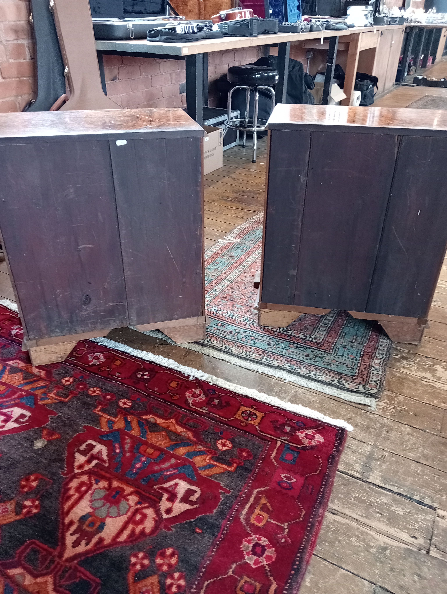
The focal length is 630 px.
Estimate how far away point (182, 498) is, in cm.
224.9
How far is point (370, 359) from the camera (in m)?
2.744
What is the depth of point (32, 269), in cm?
251.8
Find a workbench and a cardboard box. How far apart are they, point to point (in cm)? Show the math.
Workbench: pixel (266, 42), depth ≈ 420.6 cm
Cardboard box: pixel (212, 149), depth ≈ 450.1 cm
Offset across the image ≈ 74.0 cm
Depth offset = 450.1 - 420.6 = 29.5 cm
Straight-line distance = √(offset across the image² + depth offset²) = √(74.0² + 29.5²) = 79.7 cm
